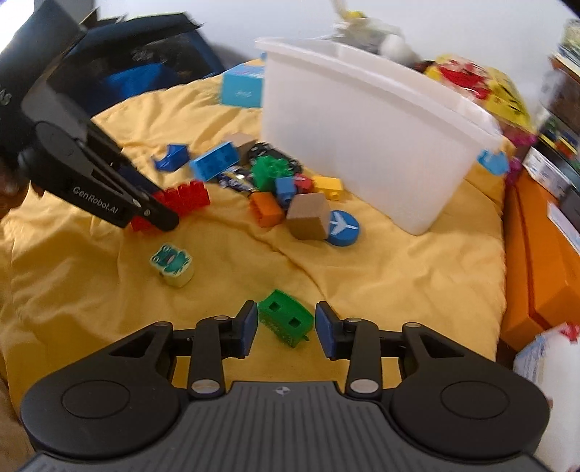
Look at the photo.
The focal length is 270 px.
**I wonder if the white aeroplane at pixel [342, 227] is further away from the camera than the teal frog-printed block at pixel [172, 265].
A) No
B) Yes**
B

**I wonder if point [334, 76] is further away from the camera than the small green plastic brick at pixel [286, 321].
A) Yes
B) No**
A

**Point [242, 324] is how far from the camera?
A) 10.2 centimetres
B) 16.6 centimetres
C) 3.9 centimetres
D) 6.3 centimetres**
A

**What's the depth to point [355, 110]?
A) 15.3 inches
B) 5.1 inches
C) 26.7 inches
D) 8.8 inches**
D

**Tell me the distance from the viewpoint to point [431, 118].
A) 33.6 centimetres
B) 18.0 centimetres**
B

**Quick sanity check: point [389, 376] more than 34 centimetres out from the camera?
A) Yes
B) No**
B

